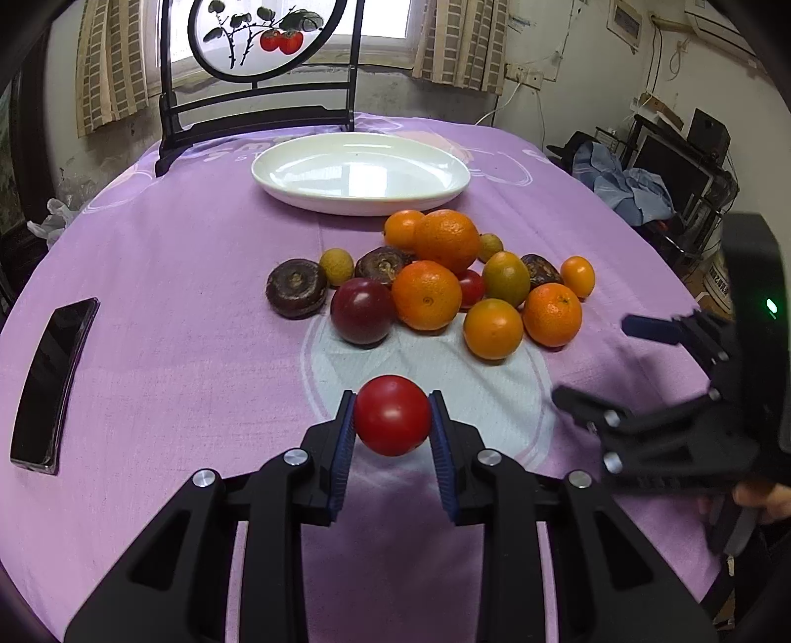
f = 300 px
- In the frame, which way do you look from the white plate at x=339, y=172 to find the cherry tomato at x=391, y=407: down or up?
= down
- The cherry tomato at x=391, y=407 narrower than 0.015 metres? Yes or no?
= no
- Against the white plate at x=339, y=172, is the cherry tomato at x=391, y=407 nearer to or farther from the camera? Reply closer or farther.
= closer
